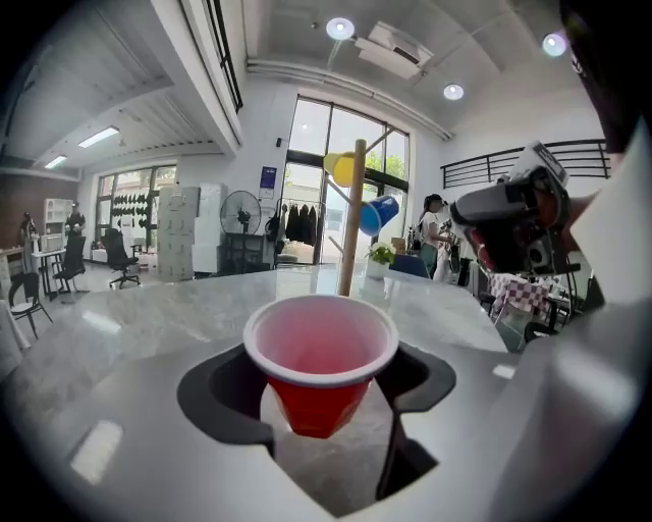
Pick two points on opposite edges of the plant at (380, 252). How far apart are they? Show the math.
Actual size ≈ 10.7 cm
Endpoints: (369, 249), (395, 257)
Apparent size = √((395 - 369)² + (257 - 249)²) = 27 px
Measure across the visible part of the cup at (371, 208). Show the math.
Actual size ≈ 5.8 cm
Endpoints: (363, 201), (386, 223)
Apparent size = √((386 - 363)² + (223 - 201)²) = 32 px
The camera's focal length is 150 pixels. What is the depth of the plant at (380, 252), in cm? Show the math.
Depth = focal length × actual size / apparent size = 150 × 10.7 / 27 = 59.4 cm
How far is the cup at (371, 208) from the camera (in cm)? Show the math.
Depth = focal length × actual size / apparent size = 150 × 5.8 / 32 = 27.2 cm
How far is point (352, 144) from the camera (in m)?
3.49
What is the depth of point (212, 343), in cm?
16.8
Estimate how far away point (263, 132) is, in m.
2.69
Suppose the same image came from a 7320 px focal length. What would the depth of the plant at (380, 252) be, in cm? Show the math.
Depth = focal length × actual size / apparent size = 7320 × 10.7 / 27 = 2900.9 cm
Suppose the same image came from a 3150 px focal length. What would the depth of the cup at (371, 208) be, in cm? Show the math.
Depth = focal length × actual size / apparent size = 3150 × 5.8 / 32 = 570.9 cm
